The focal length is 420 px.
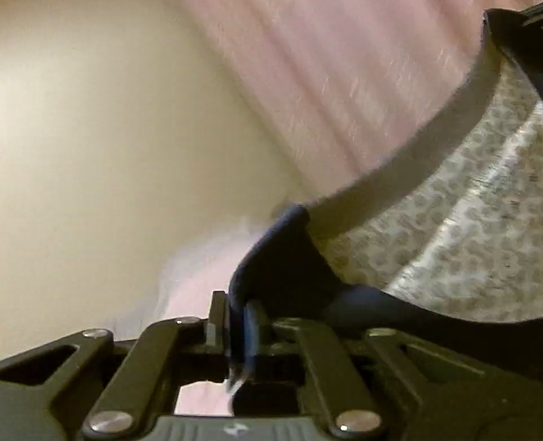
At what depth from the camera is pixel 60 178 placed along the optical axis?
5.008ft

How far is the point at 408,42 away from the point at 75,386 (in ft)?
4.346

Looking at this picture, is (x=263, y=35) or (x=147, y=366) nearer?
(x=147, y=366)

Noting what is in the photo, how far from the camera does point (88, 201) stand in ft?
5.141

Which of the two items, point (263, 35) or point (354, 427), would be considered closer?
point (354, 427)

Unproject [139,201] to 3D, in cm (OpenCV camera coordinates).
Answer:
(-52.8, -7.4, 163.9)

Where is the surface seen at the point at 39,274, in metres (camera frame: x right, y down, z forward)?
(-0.916, 0.221, 1.487)

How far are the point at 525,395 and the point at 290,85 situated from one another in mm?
1685

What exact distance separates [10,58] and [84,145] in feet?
1.736

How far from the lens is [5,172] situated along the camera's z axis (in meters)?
1.441

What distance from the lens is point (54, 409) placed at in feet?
0.204

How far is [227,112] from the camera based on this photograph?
1.785 meters

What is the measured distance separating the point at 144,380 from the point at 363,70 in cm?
144.1

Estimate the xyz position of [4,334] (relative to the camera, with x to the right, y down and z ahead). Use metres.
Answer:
(-1.073, 0.475, 1.419)

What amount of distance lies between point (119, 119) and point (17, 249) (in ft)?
2.221

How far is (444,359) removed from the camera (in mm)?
84

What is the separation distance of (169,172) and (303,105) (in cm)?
61.5

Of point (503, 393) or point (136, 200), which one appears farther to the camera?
point (136, 200)

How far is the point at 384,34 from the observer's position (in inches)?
47.39

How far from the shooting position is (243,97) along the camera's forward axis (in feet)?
5.940

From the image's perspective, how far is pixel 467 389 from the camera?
0.224ft
